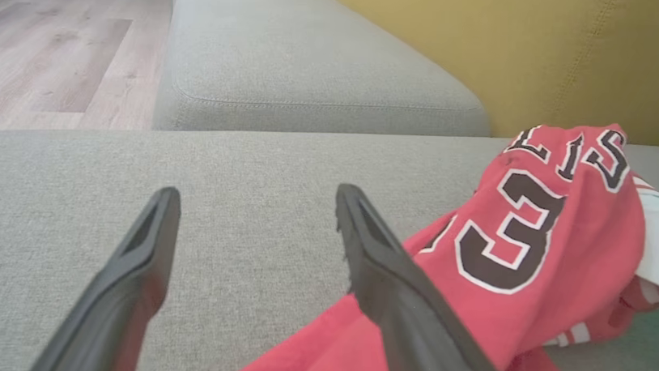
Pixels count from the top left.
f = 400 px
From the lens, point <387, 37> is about 93 centimeters away.
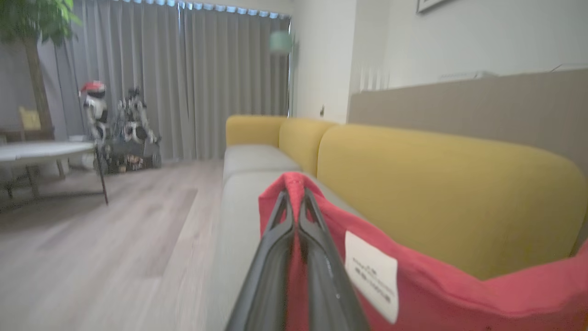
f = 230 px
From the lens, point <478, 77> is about 87 centimeters away.
